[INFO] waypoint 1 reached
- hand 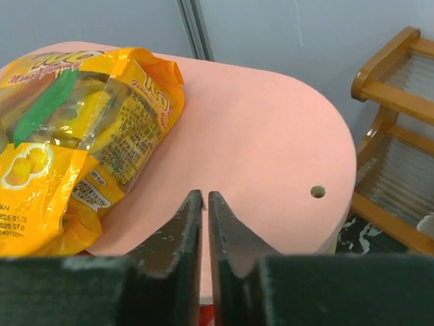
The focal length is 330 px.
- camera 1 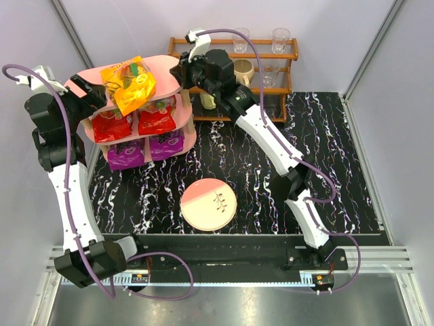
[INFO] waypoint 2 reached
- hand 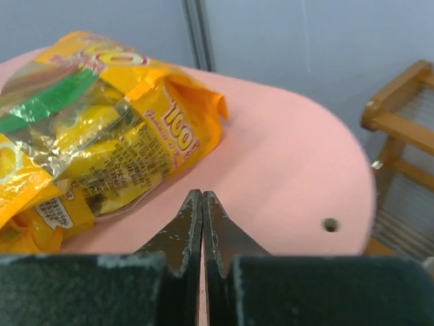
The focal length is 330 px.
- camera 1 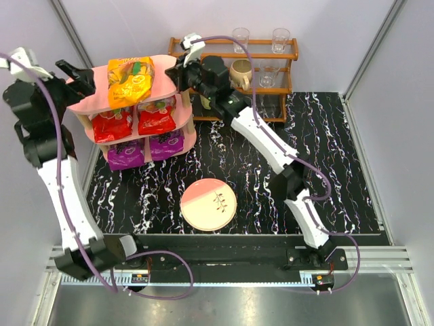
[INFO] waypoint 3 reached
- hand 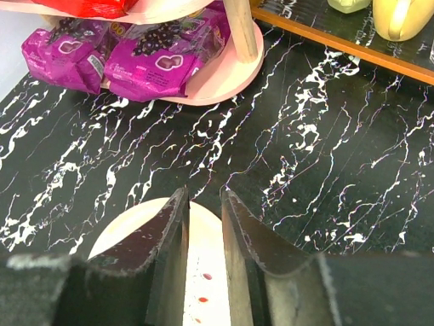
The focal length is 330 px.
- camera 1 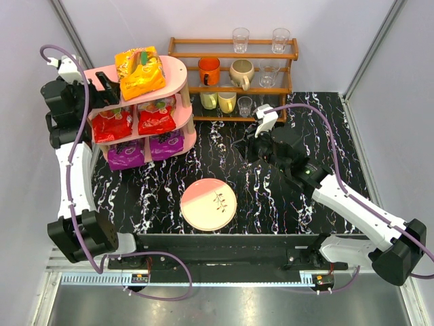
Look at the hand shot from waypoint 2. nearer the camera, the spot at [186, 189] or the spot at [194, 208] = spot at [194, 208]
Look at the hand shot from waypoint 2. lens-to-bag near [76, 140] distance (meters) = 0.148
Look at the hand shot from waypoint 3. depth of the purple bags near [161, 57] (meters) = 0.454
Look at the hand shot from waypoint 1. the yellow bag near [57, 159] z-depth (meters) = 0.160
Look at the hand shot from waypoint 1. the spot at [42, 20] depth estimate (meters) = 0.460
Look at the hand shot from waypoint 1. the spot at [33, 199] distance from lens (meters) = 0.156
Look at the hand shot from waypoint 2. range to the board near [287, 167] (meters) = 0.197
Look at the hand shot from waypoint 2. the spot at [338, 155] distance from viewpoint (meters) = 0.197
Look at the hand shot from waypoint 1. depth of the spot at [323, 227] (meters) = 0.178
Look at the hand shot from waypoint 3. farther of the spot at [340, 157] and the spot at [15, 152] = spot at [15, 152]
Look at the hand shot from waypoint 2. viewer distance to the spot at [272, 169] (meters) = 0.198
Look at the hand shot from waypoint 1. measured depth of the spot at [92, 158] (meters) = 0.166
